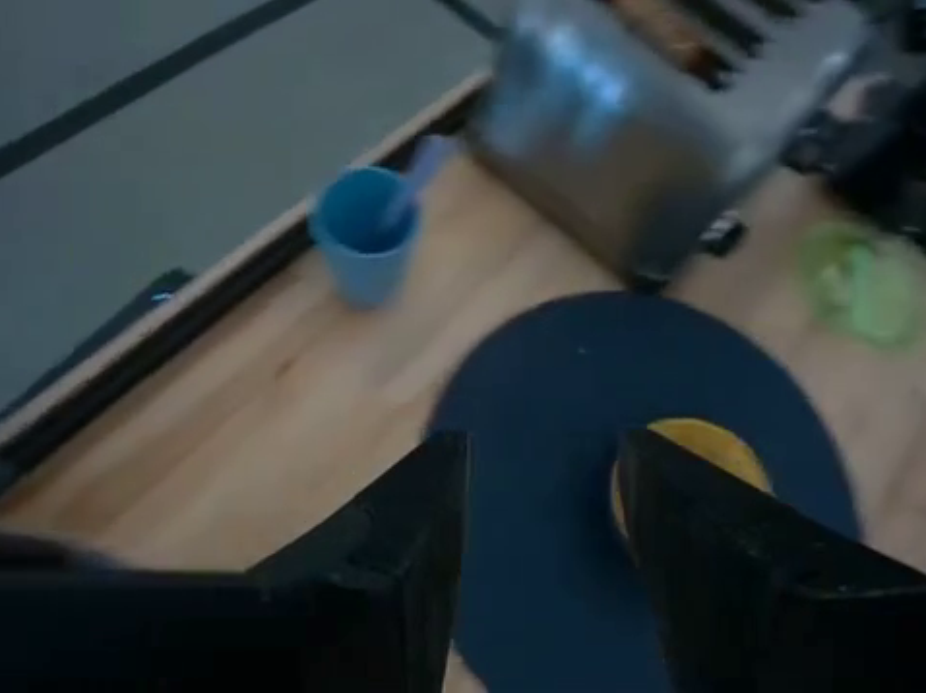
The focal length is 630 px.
1. What is the forward (approach-axis) distance from the jaw tips to the blue cup?
Options: 38.8 centimeters | 26.2 centimeters
38.8 centimeters
2. To center the gripper on the blue cup, go left or right?
Options: right | left
left
